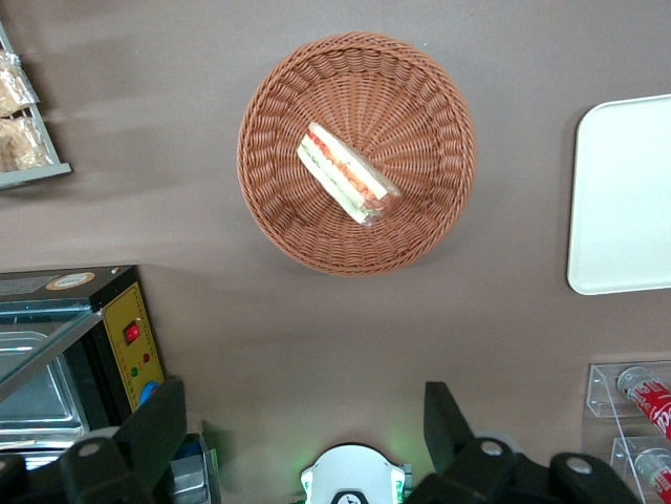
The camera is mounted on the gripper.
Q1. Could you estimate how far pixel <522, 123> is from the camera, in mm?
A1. Approximately 524 mm.

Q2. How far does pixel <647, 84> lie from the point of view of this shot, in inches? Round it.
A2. 20 in.

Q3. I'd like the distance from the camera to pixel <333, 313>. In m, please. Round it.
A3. It's roughly 0.63 m from the lens.

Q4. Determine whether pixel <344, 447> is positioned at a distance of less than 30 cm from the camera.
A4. no

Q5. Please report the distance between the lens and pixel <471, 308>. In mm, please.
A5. Maybe 619 mm.

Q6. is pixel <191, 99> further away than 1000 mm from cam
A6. no

